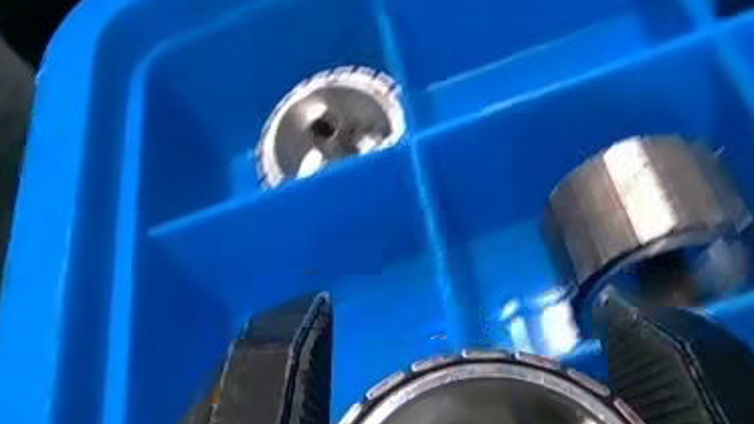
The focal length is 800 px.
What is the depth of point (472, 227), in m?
0.15
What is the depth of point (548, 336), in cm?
14.7
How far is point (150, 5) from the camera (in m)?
0.17
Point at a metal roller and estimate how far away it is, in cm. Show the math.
Location: (649, 221)
Edge pixels: (561, 254), (740, 197)
Apparent size = sqrt((740 - 561)^2 + (254 - 197)^2) = 188 px
Actual size ≈ 3.0 cm
Depth = focal length * actual size / apparent size = 800 * 3.0 / 188 = 12.8 cm
